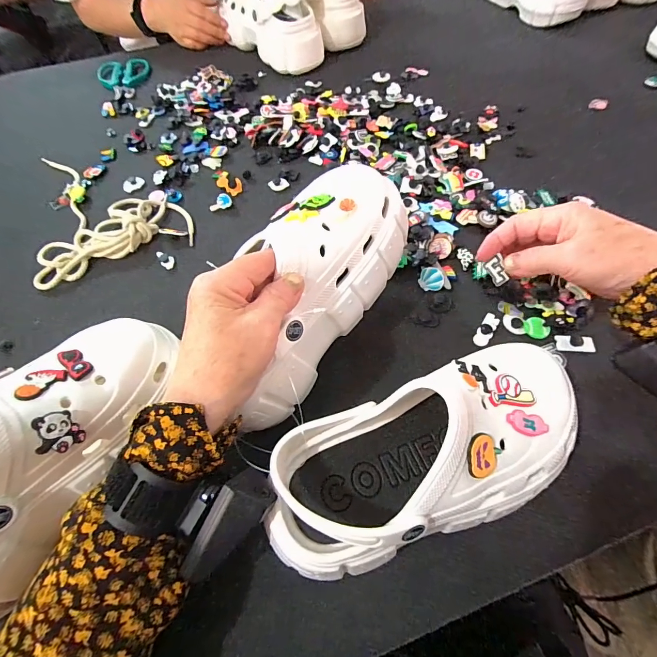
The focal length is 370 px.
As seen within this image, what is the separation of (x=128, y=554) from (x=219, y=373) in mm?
113

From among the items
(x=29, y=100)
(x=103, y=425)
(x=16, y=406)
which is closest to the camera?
(x=16, y=406)

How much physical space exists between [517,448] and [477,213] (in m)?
0.299

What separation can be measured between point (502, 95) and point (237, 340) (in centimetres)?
63.3

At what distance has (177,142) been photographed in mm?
552

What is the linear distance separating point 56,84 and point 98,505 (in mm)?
853

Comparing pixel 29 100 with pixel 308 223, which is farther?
pixel 29 100

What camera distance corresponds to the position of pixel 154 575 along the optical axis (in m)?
0.218

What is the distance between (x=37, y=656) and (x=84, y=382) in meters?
0.155

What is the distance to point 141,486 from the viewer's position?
0.673 ft

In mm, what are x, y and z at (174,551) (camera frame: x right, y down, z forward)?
(-95, 138, 227)

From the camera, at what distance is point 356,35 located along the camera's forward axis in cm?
66.0

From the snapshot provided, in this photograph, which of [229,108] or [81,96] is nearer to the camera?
[229,108]

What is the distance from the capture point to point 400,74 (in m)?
0.631

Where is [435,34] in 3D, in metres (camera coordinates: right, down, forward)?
(0.200, -0.553, 0.689)

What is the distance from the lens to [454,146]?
50.9cm

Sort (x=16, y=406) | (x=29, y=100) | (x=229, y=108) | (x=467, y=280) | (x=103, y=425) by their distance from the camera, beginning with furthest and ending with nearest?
(x=29, y=100) > (x=229, y=108) > (x=467, y=280) > (x=103, y=425) > (x=16, y=406)

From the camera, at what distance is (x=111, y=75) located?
0.660 metres

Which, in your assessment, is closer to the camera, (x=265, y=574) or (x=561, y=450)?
(x=561, y=450)

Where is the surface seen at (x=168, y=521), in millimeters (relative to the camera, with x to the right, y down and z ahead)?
(-94, 114, 216)

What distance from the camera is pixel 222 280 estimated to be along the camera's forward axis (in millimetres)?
222

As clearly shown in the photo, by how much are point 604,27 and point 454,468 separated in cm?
92.0

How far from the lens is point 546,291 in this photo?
1.245 ft
